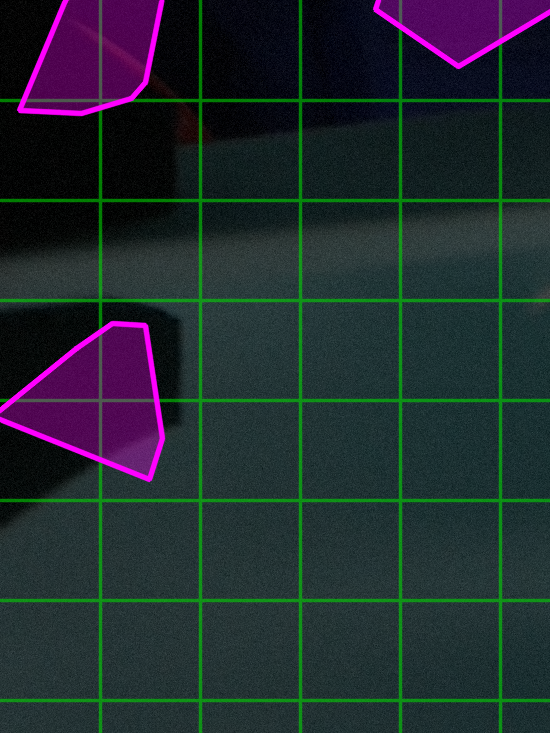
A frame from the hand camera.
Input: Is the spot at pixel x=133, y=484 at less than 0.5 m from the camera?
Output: Yes
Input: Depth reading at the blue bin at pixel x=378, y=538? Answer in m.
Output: In this image, the depth of the blue bin at pixel x=378, y=538 is roughly 0.227 m.
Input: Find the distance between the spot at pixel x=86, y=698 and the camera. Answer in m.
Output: The spot at pixel x=86, y=698 lies at roughly 0.234 m from the camera.
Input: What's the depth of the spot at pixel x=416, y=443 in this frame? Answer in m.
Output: Looking through the camera, the spot at pixel x=416, y=443 is about 0.224 m away.
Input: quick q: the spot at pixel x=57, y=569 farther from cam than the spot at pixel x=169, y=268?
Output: Yes
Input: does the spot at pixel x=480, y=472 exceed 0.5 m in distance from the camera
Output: No
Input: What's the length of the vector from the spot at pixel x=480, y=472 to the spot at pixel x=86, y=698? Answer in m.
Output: The straight-line distance between the spot at pixel x=480, y=472 and the spot at pixel x=86, y=698 is 0.096 m.
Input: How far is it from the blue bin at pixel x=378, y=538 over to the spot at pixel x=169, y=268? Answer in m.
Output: Between the blue bin at pixel x=378, y=538 and the spot at pixel x=169, y=268, the distance is 0.138 m.
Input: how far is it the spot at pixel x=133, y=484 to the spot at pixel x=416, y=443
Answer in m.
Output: The straight-line distance between the spot at pixel x=133, y=484 and the spot at pixel x=416, y=443 is 0.060 m.
